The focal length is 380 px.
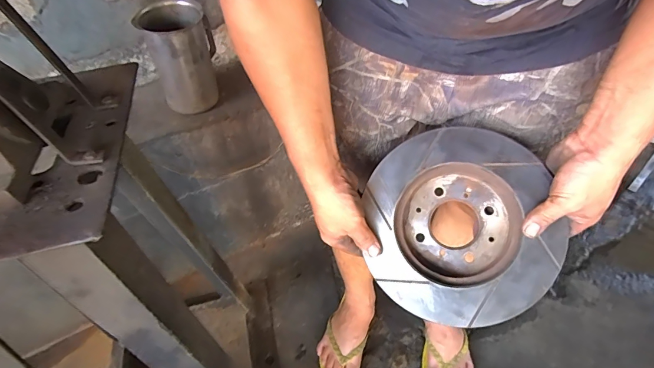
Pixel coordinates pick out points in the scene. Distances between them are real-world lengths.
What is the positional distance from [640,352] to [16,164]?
1283 millimetres

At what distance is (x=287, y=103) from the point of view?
1.389 ft

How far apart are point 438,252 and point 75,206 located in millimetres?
435

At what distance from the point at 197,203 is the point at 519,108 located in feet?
2.570

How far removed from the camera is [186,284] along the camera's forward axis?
111.0 cm

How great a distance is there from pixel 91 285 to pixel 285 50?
33.4cm

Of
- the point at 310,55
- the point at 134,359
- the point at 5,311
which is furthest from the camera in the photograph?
the point at 134,359

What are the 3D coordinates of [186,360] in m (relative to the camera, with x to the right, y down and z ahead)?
(-0.208, 0.262, 0.557)

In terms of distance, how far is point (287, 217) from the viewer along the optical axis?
3.888 feet

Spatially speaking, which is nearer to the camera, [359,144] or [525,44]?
[525,44]

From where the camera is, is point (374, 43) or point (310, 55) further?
point (374, 43)

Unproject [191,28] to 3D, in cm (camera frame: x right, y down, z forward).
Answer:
(-25.6, -29.3, 70.9)

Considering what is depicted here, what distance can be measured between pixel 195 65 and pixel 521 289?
689mm

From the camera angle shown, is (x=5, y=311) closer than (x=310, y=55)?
No

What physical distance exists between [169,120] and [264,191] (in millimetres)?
321

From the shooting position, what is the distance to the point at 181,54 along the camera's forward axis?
0.727 metres

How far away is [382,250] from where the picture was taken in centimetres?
51.0

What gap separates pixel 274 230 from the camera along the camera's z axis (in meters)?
1.201

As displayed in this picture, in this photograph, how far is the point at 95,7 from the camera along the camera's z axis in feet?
2.446

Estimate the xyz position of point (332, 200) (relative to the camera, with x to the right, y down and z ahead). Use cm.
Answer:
(0.7, 2.0, 46.8)

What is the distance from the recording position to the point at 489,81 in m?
0.506

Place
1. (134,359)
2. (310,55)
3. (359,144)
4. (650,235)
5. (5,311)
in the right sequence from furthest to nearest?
(650,235), (134,359), (5,311), (359,144), (310,55)

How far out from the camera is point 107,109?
432 mm
